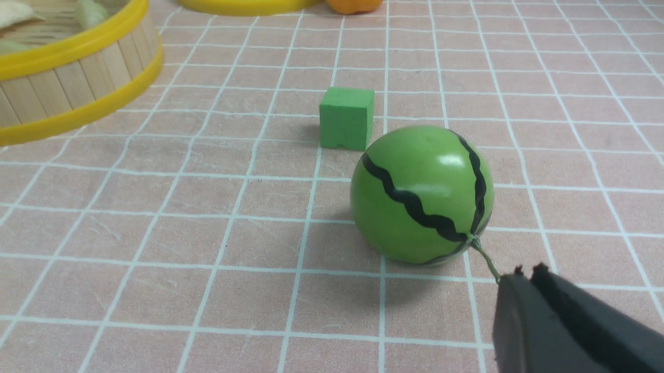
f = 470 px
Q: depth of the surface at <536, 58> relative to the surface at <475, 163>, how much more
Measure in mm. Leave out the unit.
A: 197
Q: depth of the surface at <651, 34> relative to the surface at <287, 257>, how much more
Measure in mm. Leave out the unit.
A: 179
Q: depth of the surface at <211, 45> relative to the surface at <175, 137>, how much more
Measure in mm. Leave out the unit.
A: 111
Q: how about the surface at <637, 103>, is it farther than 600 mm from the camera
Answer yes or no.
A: no
